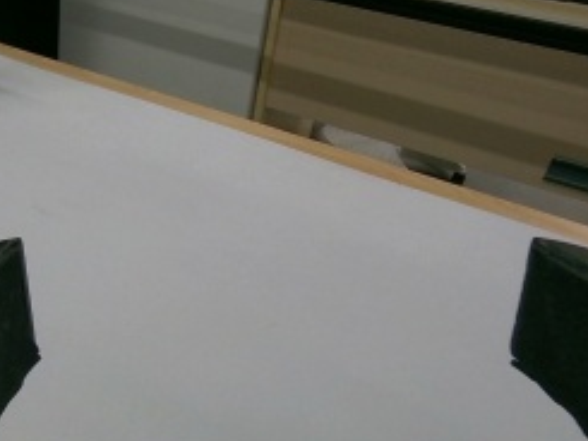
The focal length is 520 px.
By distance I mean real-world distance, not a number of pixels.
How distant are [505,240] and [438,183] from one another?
0.446ft

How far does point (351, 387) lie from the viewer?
221mm

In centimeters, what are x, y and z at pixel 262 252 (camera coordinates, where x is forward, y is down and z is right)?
(29.9, 1.8, -1.9)

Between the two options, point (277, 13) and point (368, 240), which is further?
point (277, 13)

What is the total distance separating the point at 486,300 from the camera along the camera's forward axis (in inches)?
11.91

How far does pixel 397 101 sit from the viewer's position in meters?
1.441

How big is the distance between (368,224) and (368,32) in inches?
45.66

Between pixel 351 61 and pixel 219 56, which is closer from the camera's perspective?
pixel 351 61

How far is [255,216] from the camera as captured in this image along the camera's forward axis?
33.5 cm

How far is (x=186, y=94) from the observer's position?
1.639 m

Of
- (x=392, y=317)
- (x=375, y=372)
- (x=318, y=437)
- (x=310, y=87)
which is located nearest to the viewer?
(x=318, y=437)

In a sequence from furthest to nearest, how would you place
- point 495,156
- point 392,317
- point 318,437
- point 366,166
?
point 495,156 > point 366,166 > point 392,317 > point 318,437

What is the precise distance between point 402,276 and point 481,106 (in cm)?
118.1

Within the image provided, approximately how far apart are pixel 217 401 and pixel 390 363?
8.3cm

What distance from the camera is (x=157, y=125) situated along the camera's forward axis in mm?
443

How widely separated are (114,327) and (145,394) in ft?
0.131

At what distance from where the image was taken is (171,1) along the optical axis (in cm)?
153.9

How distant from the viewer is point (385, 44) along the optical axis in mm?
1394

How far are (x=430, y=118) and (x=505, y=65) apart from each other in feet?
0.686

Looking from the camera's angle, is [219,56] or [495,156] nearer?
[495,156]

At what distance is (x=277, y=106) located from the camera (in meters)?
1.579

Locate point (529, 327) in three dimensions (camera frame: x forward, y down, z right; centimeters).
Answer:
(9.7, 1.9, 4.1)

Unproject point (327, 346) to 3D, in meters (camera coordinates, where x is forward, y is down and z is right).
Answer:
(0.241, 0.057, 0.015)
